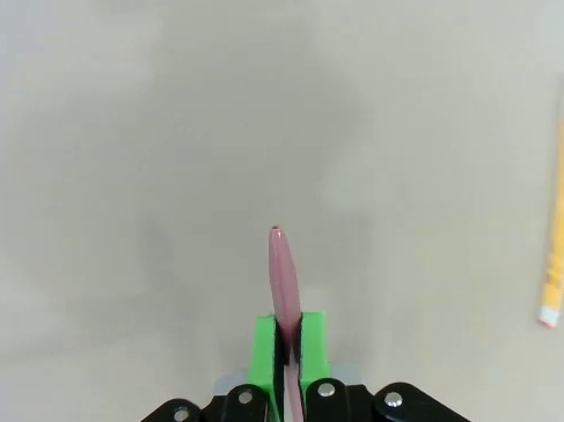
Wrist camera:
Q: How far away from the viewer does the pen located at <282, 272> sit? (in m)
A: 0.137 m from the camera.
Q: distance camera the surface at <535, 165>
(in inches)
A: 7.4 in or so.
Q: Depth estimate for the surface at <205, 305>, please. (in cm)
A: Roughly 19.3 cm from the viewpoint.
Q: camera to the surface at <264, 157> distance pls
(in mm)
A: It's about 170 mm away.
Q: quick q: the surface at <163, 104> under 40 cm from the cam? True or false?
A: True
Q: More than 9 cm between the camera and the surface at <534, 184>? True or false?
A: True
